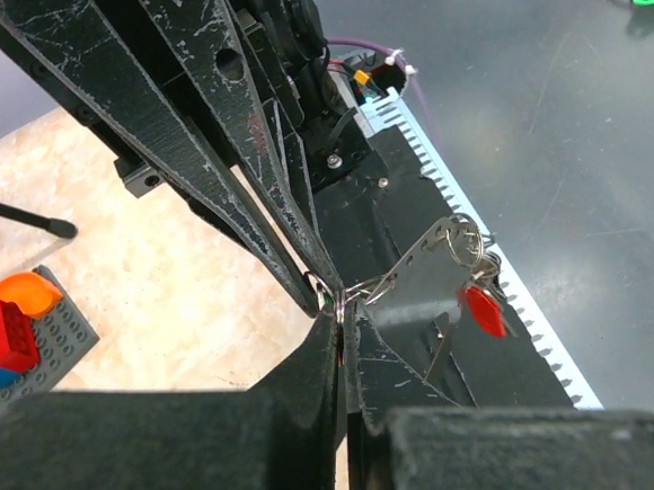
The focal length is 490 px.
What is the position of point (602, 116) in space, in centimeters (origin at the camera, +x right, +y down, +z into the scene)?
(22.1, -10.3, 38.1)

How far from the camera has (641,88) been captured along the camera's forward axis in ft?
1.253

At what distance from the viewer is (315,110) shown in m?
0.458

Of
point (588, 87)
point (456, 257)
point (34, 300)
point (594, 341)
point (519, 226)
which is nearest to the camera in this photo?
point (456, 257)

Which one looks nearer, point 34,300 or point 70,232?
point 34,300

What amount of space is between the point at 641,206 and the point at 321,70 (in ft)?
0.915

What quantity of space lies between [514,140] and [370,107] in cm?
14.4

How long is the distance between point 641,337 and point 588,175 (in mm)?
129

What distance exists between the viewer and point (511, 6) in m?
0.477

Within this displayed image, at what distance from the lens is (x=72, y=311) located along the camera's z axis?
0.463m

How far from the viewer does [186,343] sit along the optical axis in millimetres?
413

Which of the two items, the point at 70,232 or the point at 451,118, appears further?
the point at 70,232

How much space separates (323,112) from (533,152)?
193mm

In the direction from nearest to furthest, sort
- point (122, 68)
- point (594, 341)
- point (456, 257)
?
point (122, 68)
point (456, 257)
point (594, 341)

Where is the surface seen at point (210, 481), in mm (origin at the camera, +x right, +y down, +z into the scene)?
(-7, 15, 30)

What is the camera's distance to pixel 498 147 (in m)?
0.401

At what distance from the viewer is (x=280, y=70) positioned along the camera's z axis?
182mm

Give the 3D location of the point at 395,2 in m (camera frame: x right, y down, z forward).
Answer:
(0.076, -0.270, 0.540)

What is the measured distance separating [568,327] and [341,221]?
196 millimetres

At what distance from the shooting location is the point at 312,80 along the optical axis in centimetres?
43.3

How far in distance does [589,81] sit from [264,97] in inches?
13.48

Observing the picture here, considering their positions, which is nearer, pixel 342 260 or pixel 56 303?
pixel 342 260

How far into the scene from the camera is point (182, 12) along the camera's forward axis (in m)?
0.132
